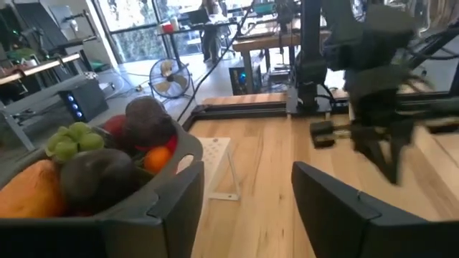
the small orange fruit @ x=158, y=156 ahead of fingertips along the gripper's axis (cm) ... 12.6
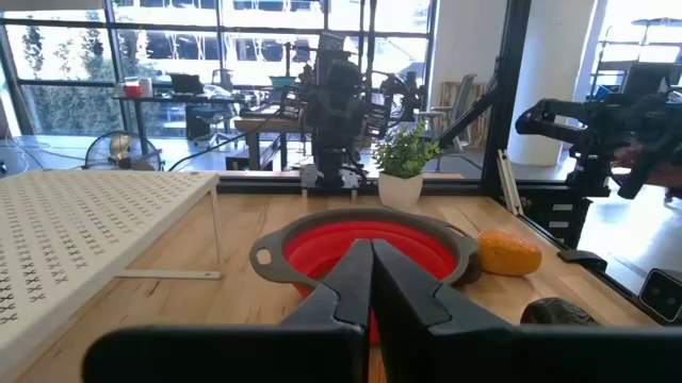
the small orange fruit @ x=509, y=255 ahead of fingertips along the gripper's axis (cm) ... 30.0
